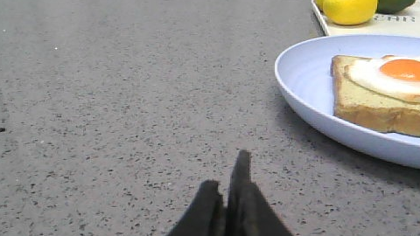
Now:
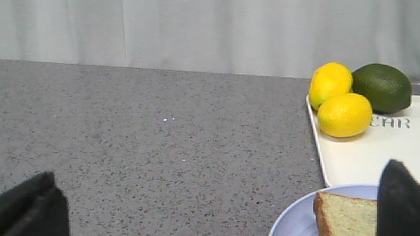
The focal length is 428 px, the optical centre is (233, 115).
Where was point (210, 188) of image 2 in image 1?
[218, 52]
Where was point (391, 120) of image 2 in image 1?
[396, 17]
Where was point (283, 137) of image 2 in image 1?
[289, 27]
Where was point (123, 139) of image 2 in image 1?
[130, 26]
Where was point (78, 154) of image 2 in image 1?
[85, 32]
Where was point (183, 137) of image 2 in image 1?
[189, 26]
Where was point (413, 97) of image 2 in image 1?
[418, 1]
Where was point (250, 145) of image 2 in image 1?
[256, 31]
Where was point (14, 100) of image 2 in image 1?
[20, 3]
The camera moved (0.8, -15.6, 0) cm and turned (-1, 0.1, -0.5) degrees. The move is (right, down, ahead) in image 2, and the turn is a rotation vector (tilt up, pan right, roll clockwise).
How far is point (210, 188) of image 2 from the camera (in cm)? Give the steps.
Same point in image 1: (218, 52)
Lens distortion: small
With the camera's turn undone = (218, 52) rotated by (1, -0.1, 0.5) degrees = (218, 44)
Parallax in y = 44 − 188 = -144 px
Pixels from centre = 44 − 115 = -71 px
Depth = (focal length × move down − pixels from centre × move ahead) ÷ parallax = (428 × (-15.6) − (-71) × 0) ÷ (-144) = (-6676.8 − 0) ÷ (-144) = -6676.8 ÷ (-144) = 46.4 cm
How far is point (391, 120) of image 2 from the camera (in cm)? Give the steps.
Same point in image 1: (396, 17)
Lens distortion: small
With the camera's turn undone = (396, 17) rotated by (1, -0.1, 0.5) degrees = (397, 11)
Parallax in y = 11 − 120 = -109 px
Pixels from centre = 11 − 115 = -104 px
Depth = (focal length × move down − pixels from centre × move ahead) ÷ parallax = (428 × (-15.6) − (-104) × 0) ÷ (-109) = (-6676.8 − 0) ÷ (-109) = -6676.8 ÷ (-109) = 61.3 cm
